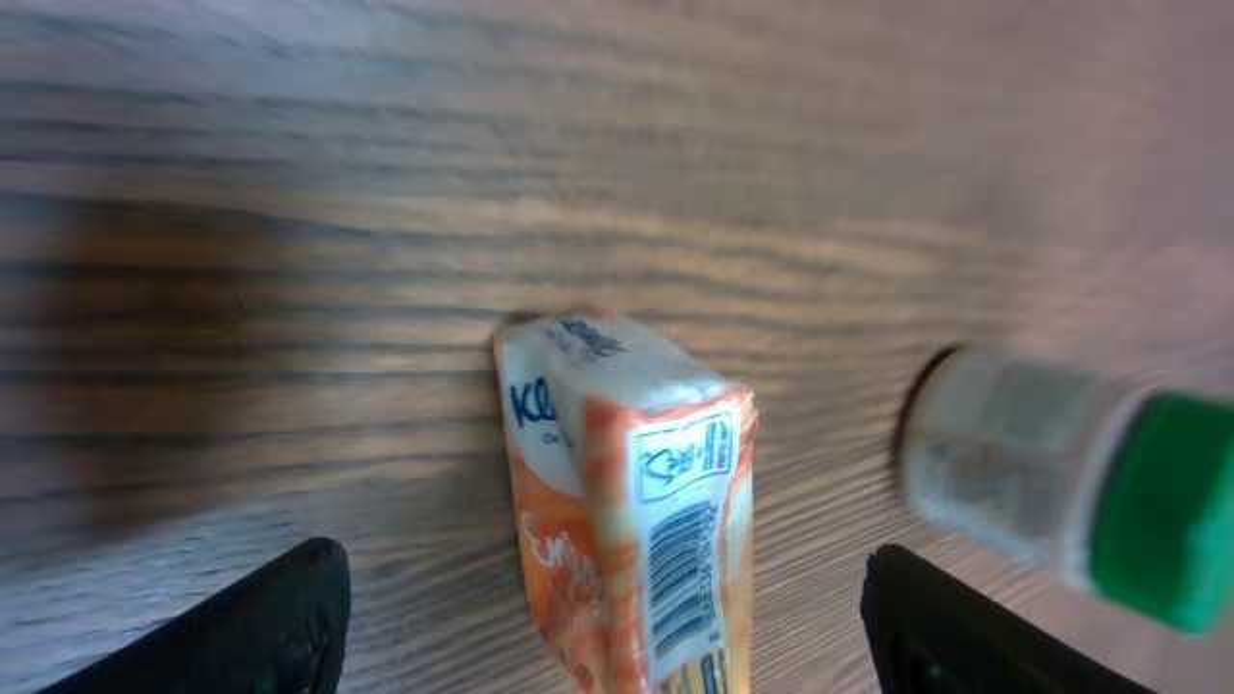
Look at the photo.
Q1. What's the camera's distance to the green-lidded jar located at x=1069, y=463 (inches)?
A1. 7

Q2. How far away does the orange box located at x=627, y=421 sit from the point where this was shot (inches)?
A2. 3

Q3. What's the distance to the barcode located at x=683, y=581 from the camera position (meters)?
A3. 0.09

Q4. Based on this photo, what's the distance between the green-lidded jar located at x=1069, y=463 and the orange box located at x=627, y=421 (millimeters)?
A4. 160

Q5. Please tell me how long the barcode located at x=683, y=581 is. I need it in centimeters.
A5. 2

